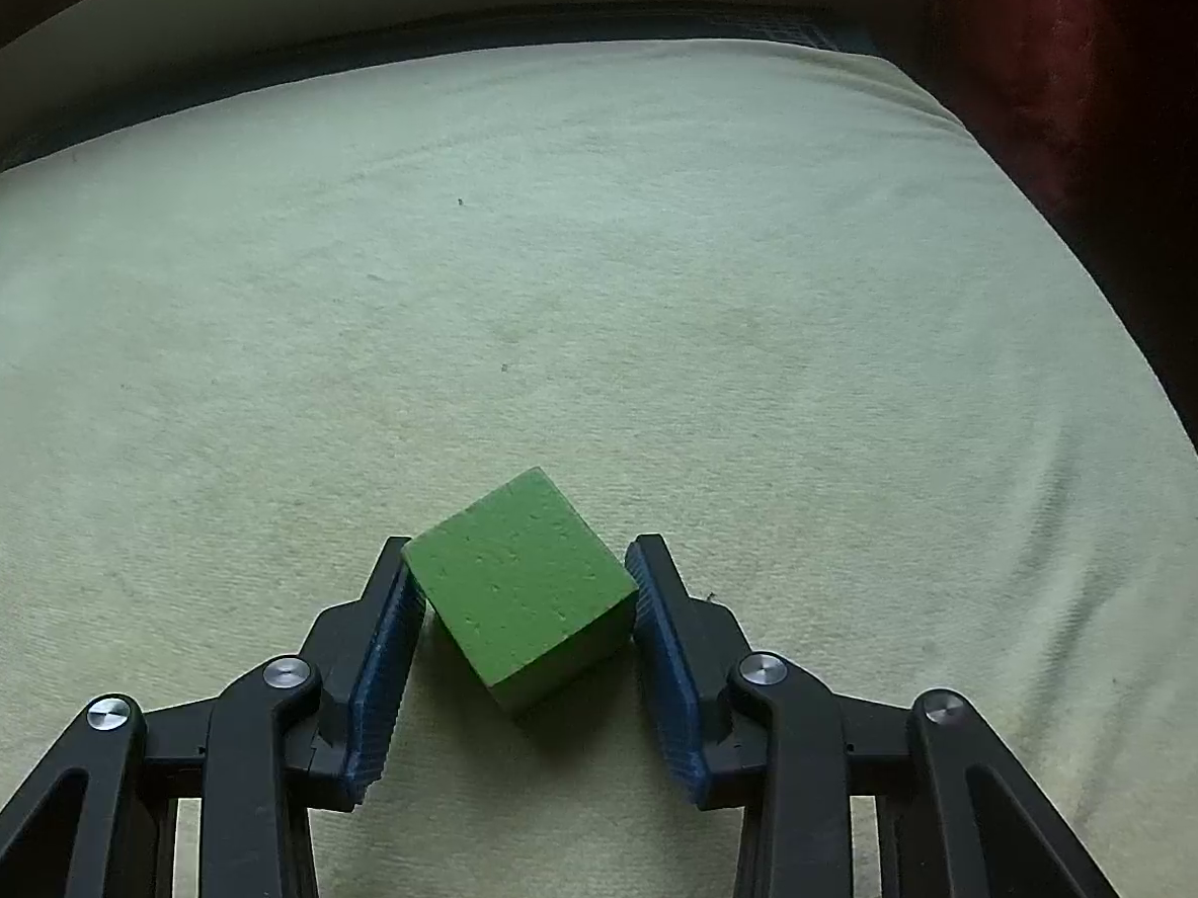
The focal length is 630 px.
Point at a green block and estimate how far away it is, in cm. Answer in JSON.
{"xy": [516, 576], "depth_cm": 10.8}
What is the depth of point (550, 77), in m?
0.346
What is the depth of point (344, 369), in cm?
20.3
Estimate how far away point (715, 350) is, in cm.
19.2
